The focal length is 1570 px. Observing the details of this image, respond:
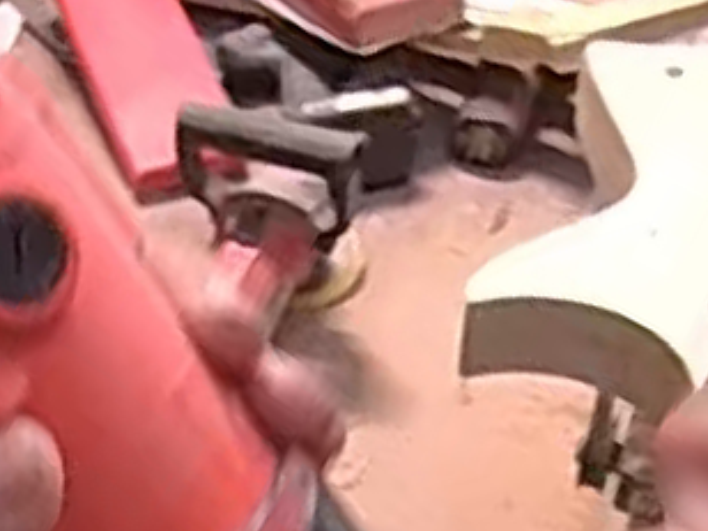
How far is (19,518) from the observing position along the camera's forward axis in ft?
0.76

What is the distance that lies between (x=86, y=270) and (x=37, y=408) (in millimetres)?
23

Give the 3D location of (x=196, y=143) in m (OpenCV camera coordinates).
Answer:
(-0.103, -0.080, 1.022)

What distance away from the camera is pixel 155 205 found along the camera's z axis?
46.21 inches

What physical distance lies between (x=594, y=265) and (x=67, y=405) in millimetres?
445

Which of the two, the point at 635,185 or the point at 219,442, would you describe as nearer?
the point at 219,442

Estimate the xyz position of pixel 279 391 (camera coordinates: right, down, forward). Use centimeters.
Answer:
(-1.3, 2.2, 27.8)

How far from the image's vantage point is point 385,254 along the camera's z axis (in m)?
1.15

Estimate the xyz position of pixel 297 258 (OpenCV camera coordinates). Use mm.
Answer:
(-37, -4, 1031)

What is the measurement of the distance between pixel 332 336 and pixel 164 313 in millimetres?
819

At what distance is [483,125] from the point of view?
1223mm

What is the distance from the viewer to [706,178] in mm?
722

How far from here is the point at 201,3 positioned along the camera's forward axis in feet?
4.30

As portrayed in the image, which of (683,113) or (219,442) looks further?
(683,113)

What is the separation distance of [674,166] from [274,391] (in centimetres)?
48.3

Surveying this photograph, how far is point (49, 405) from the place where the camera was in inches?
9.49

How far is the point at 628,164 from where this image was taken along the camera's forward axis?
73.9cm

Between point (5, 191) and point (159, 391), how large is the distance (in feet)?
0.14

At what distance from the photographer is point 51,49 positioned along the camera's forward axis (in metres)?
1.33

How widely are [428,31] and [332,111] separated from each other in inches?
3.94

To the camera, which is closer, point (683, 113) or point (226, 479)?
point (226, 479)
